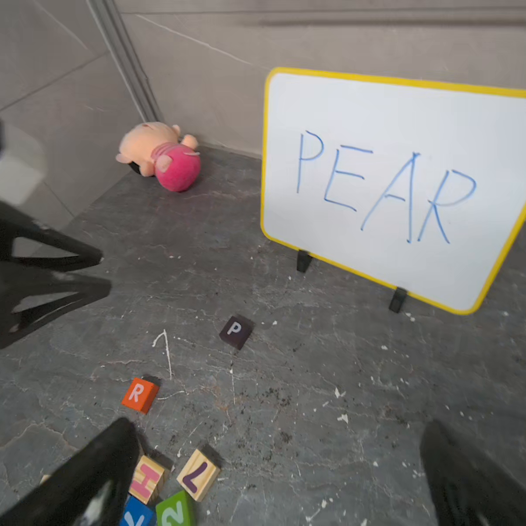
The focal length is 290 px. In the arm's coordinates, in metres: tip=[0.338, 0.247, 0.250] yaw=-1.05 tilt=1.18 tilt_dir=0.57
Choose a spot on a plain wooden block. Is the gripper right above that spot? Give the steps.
Plain wooden block: at (149, 474)
Where the gripper would land: (316, 500)
Error right in the picture ≈ -0.166 m
Error up in the picture ≈ 0.019 m
Picture right, in the arm's axes = (cos(yaw), sin(yaw)) = (cos(-1.05), sin(-1.05)) = (0.498, -0.867)
Picture up, in the arm's axes = (-sin(yaw), cos(yaw)) = (0.867, 0.498)
Move = error right × picture right + error up × picture up = -0.166 × (0.498, -0.867) + 0.019 × (0.867, 0.498) = (-0.066, 0.153) m
Target = tip + move = (0.338, 0.247) + (-0.066, 0.153) = (0.272, 0.400) m
Distance to move = √((-0.066)² + 0.153²) = 0.167 m
Lined up (within 0.02 m)? 0.167 ≥ 0.02, so no
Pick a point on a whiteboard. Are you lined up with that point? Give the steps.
Whiteboard: at (406, 168)
Where the gripper would land: (316, 500)
Error right in the picture ≈ 0.117 m
Error up in the picture ≈ 0.252 m
Picture right, in the arm's axes = (cos(yaw), sin(yaw)) = (cos(-1.05), sin(-1.05)) = (0.498, -0.867)
Picture up, in the arm's axes = (-sin(yaw), cos(yaw)) = (0.867, 0.498)
Move = error right × picture right + error up × picture up = 0.117 × (0.498, -0.867) + 0.252 × (0.867, 0.498) = (0.277, 0.024) m
Target = tip + move = (0.338, 0.247) + (0.277, 0.024) = (0.615, 0.271) m
Distance to move = √(0.277² + 0.024²) = 0.278 m
Lined up (within 0.02 m)? 0.278 ≥ 0.02, so no
